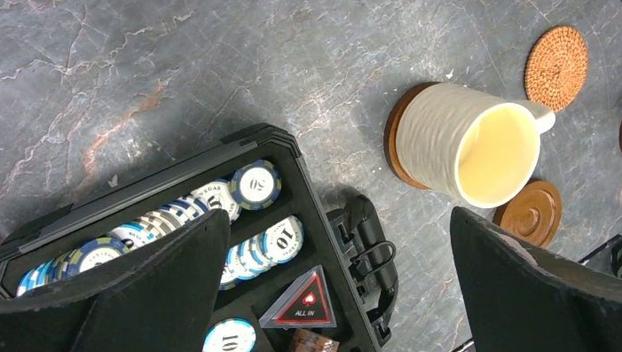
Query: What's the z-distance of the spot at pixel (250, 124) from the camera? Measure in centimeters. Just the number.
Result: 32.2
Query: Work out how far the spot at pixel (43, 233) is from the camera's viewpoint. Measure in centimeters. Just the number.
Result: 25.3
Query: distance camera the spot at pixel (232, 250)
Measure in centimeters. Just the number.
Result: 29.9
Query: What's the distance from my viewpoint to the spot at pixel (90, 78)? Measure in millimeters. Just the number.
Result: 276
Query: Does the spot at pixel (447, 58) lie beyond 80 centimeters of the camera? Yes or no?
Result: No
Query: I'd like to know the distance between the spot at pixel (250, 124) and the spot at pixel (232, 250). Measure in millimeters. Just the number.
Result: 102
